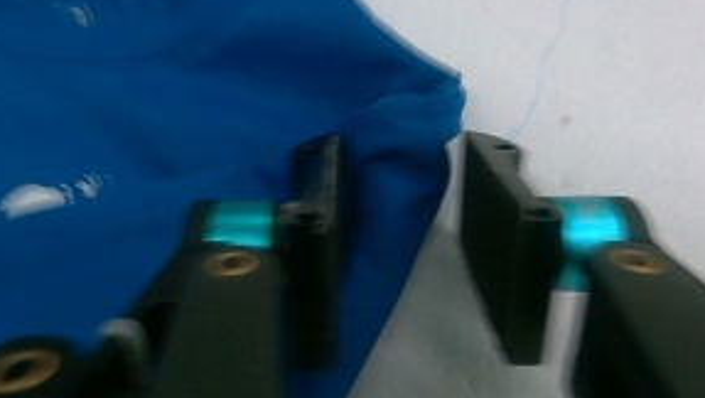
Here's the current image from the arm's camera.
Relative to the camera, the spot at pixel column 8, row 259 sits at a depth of 102 millimeters.
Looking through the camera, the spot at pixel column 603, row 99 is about 120 millimeters away.
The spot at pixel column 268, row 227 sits 77 millimeters from the camera.
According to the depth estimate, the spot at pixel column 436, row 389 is 98 millimeters from the camera.
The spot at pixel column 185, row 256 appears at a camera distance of 74 millimeters.
